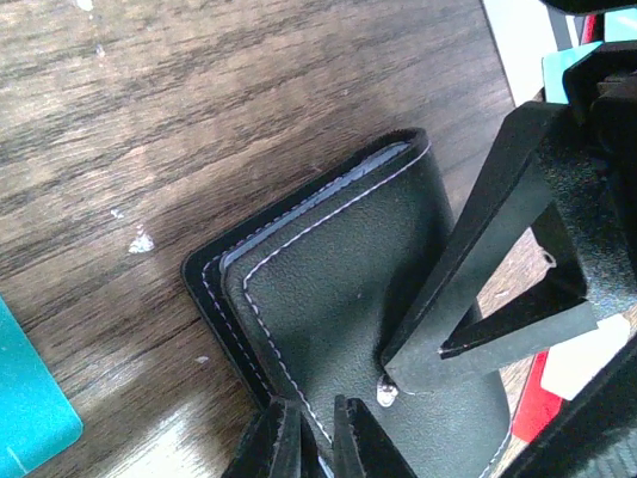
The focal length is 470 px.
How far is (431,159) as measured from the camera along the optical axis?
0.121 metres

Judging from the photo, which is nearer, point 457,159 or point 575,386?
point 457,159

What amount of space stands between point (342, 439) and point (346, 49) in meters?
0.101

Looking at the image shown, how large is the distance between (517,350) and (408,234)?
1.77 inches

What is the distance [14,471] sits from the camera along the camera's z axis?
8.6 centimetres

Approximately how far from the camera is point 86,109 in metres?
0.091

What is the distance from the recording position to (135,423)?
0.100 metres

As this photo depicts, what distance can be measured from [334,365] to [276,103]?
2.56 inches

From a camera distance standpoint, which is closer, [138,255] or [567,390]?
[138,255]

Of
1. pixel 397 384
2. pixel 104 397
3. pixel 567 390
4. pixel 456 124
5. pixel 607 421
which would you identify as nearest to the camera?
pixel 607 421

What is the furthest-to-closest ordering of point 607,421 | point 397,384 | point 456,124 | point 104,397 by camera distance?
1. point 456,124
2. point 397,384
3. point 104,397
4. point 607,421

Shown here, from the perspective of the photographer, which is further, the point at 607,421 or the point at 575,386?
the point at 575,386

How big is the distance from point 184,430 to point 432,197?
83 millimetres

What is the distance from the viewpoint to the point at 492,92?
171 millimetres

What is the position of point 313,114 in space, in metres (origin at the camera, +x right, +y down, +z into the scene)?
(-0.001, -0.033, 0.124)

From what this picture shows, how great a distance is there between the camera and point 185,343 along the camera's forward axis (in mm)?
106

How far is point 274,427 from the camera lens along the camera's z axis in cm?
7.7

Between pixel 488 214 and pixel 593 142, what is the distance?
32mm

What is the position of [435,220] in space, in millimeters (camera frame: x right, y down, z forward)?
(31, -5, 122)

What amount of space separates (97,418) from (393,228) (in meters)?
0.078

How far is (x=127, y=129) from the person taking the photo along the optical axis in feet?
0.315

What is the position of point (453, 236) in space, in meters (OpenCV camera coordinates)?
(0.034, -0.001, 0.119)

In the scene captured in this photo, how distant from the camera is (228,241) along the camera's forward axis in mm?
108
